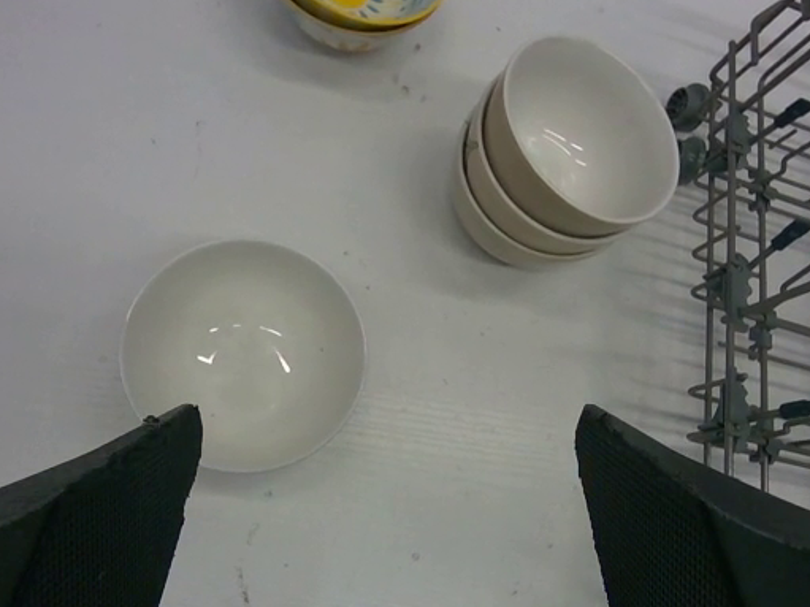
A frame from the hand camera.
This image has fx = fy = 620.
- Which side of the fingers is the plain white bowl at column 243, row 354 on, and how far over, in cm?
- left 9.1 centimeters
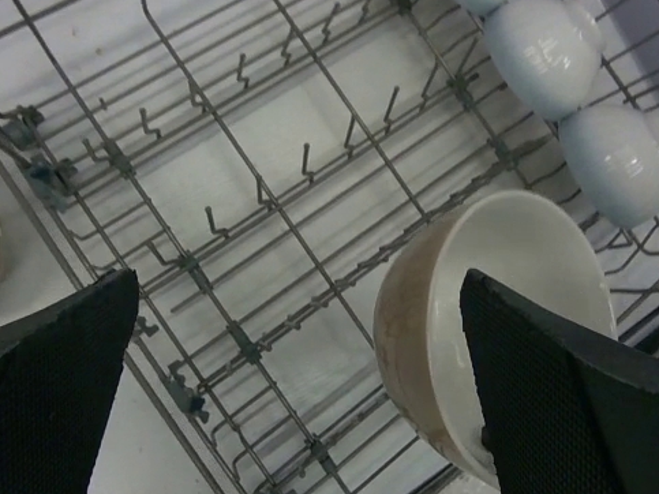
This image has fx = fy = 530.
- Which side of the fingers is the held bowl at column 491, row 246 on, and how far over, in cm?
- right 8.8 centimeters
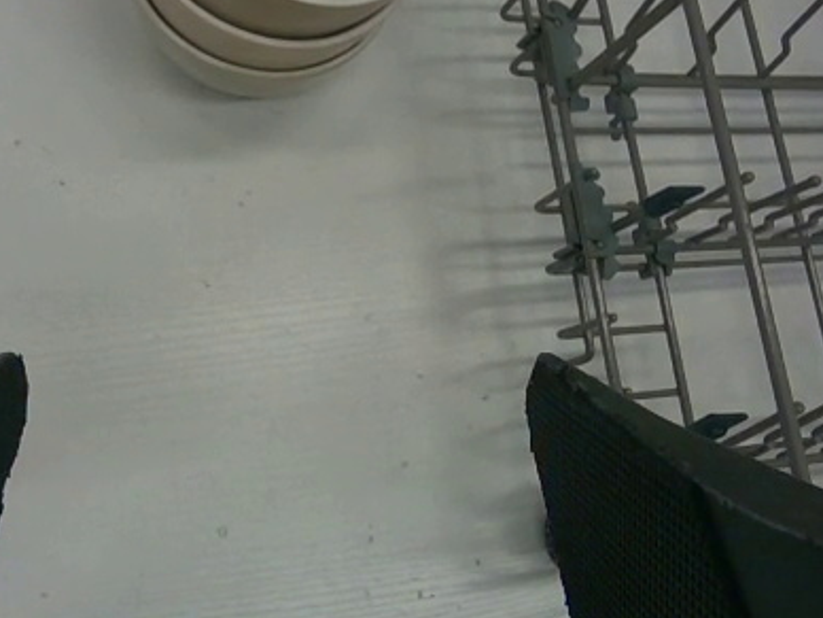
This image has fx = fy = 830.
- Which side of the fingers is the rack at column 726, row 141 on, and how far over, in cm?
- right 13.8 centimeters
